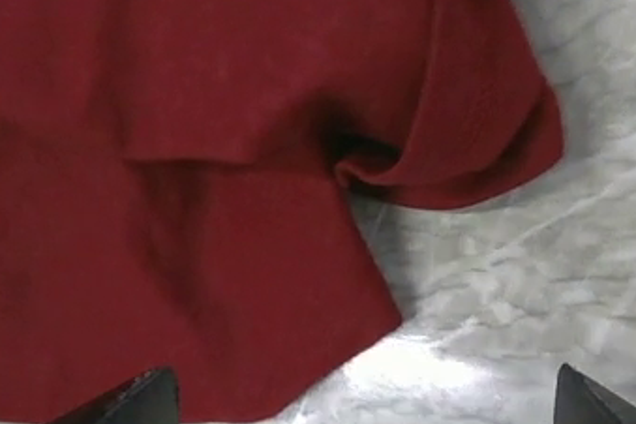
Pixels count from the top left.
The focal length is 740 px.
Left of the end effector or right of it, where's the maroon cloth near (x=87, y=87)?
left

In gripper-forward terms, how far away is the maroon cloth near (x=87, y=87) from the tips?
0.086 m

